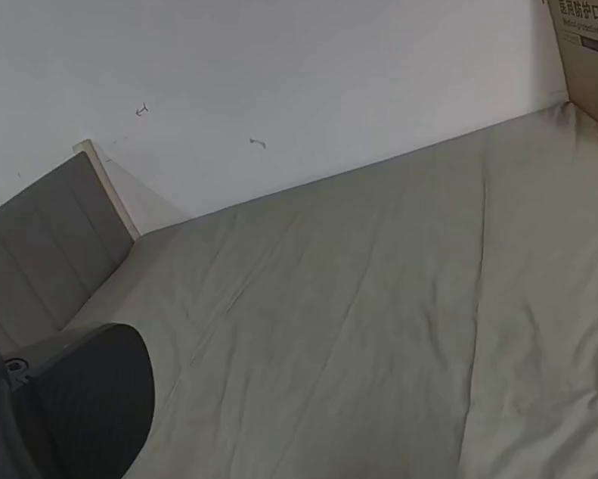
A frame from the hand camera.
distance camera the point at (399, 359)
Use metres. approx. 0.586 m
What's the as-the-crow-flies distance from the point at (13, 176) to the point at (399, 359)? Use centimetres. approx. 167.2 cm
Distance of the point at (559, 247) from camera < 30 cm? no
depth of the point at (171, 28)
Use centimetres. approx. 112.9 cm
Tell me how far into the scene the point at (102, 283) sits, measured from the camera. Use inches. approx. 50.9 in
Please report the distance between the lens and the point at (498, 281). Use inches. approx. 24.2 in
